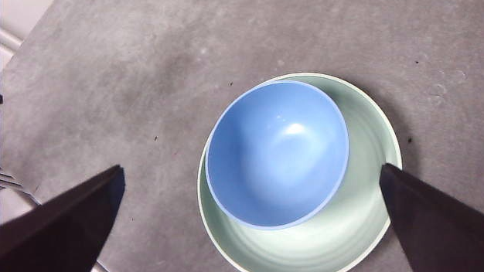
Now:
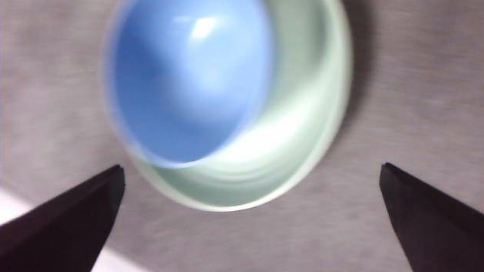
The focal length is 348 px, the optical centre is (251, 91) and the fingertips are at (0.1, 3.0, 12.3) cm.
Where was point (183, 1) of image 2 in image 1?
[279, 108]
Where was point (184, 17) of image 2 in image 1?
[274, 120]
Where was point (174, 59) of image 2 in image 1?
[256, 148]
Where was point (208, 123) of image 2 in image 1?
[275, 206]
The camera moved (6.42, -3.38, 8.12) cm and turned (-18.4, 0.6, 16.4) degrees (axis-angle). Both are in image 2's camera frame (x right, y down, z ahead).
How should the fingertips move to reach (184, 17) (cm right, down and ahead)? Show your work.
Match in image 1: (274, 120)
Lens distortion: small
Without the rotation = (274, 120) rotated by (18.4, -0.6, -16.4) degrees = (262, 1)
Disparity in x = 262 − 184 = 78 px
Pixels from centre = 262 − 251 = 11 px
Depth = (focal length × move right − pixels from centre × move ahead) / disparity = (348 × 6.42 − 11 × 8.12) / 78 = (2234.16 − 89.32) / 78 = 2144.84 / 78 = 27.5 cm
Right of the camera = (x − centre x) × depth / focal length = (184 − 251) × 27.5 / 348 = -5.3 cm
Down from the camera = (y − centre y) × depth / focal length = (17 − 91) × 27.5 / 348 = -5.8 cm
Offset = (right, down, depth) − fingertips = (-5.3, -5.8, 27.5) − (0.1, 3.0, 12.3) = (-5.4, -8.8, 15.2) cm
Would closing now pinch that exact spot? no
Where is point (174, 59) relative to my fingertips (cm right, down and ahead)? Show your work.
Match in image 1: (256, 148)
Lens distortion: small
Without the rotation = (256, 148) rotated by (18.4, -0.6, -16.4) degrees = (252, 34)
Disparity in x = 252 − 174 = 78 px
Pixels from centre = 252 − 251 = 1 px
Depth = (focal length × move right − pixels from centre × move ahead) / disparity = (348 × 6.42 − 1 × 8.12) / 78 = (2234.16 − 8.12) / 78 = 2226.04 / 78 = 28.5 cm
Right of the camera = (x − centre x) × depth / focal length = (174 − 251) × 28.5 / 348 = -6.3 cm
Down from the camera = (y − centre y) × depth / focal length = (59 − 91) × 28.5 / 348 = -2.6 cm
Offset = (right, down, depth) − fingertips = (-6.3, -2.6, 28.5) − (0.1, 3.0, 12.3) = (-6.4, -5.6, 16.2) cm
Would closing now pinch that exact spot? no
